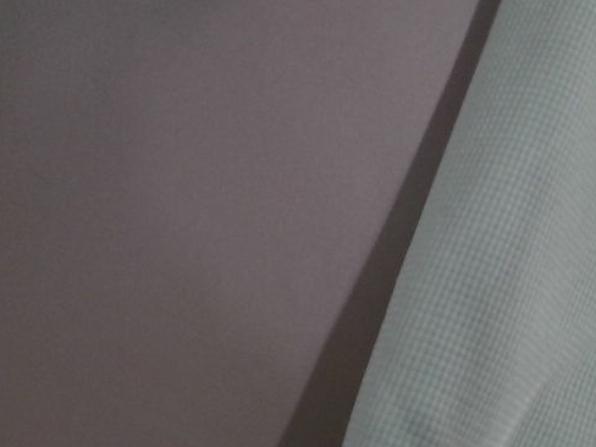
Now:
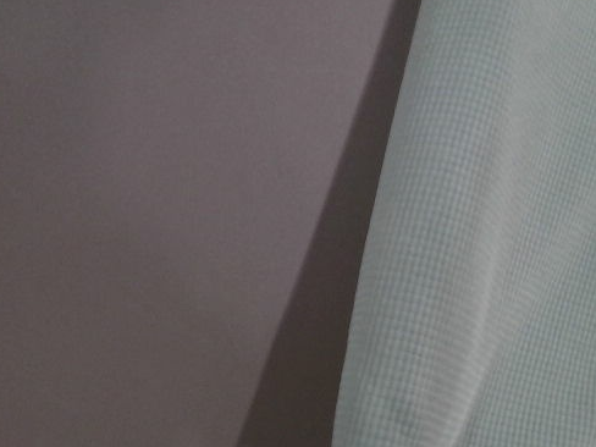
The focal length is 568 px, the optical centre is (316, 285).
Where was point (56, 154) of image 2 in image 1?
[90, 270]
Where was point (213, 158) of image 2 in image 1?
[254, 274]
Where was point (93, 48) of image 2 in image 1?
[133, 158]
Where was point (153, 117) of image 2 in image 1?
[193, 231]
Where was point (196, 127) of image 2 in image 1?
[237, 241]
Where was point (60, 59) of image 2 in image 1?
[98, 169]
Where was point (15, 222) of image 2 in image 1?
[43, 343]
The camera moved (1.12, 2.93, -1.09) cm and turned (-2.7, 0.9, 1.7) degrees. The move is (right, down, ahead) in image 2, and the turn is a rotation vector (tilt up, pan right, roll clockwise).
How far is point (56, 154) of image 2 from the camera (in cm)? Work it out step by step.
Match in image 1: (90, 270)
Lens distortion: small
Corrected for the turn = (90, 270) rotated by (2.7, -0.9, -1.7) degrees = (78, 250)
Parallax in y = 250 - 154 = 96 px
Pixels from centre = 250 - 285 = -35 px
Depth = (focal length * move down - pixels from centre * move ahead) / parallax = (568 * 2.93 - (-35) * (-1.09)) / 96 = (1664.24 - 38.15) / 96 = 1626.09 / 96 = 16.9 cm
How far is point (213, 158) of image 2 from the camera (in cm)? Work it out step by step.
Match in image 1: (254, 274)
Lens distortion: small
Corrected for the turn = (254, 274) rotated by (2.7, -0.9, -1.7) degrees = (244, 249)
Parallax in y = 249 - 158 = 91 px
Pixels from centre = 249 - 285 = -36 px
Depth = (focal length * move down - pixels from centre * move ahead) / parallax = (568 * 2.93 - (-36) * (-1.09)) / 91 = (1664.24 - 39.24) / 91 = 1625 / 91 = 17.9 cm
